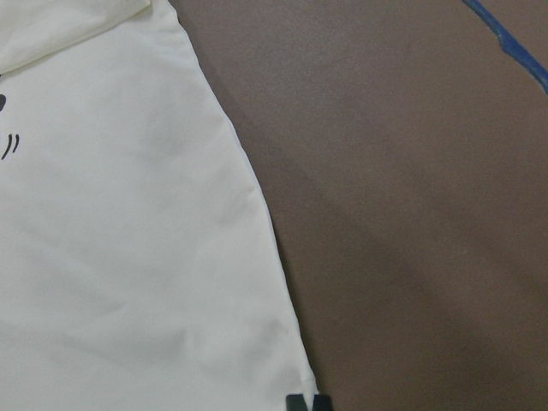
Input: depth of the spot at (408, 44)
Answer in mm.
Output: 244
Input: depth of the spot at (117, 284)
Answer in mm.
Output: 244
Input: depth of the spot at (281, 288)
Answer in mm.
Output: 213
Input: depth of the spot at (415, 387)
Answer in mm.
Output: 193
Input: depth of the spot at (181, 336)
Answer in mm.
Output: 225
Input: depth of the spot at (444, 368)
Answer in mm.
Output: 192
